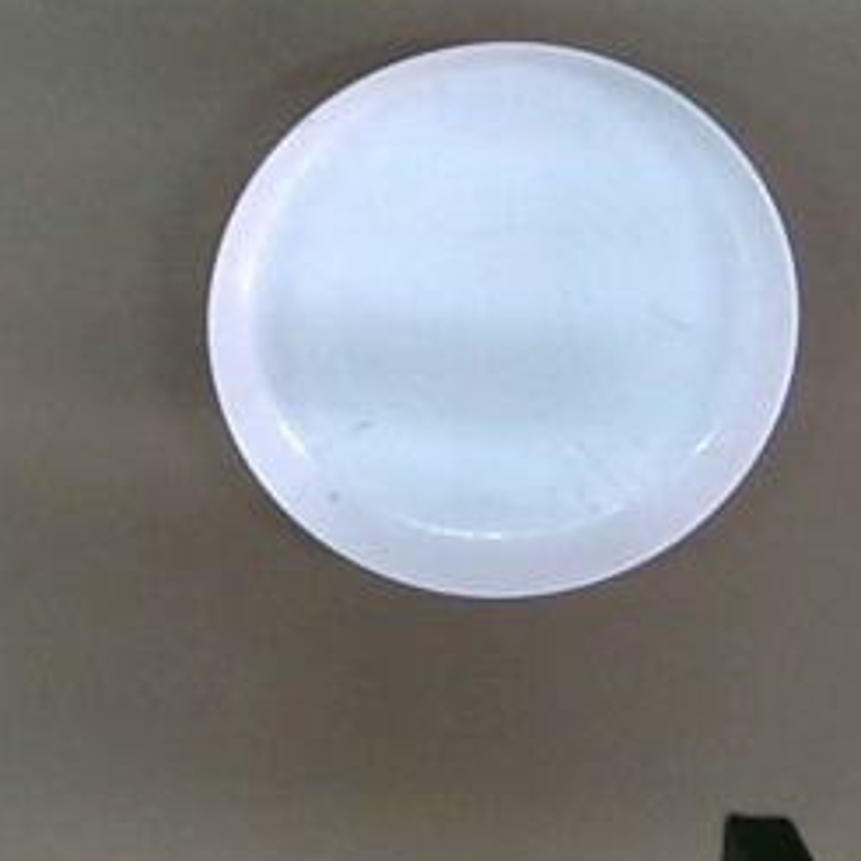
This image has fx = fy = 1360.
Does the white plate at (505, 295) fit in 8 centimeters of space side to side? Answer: No.
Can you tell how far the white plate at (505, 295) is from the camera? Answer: 43.0 centimeters.
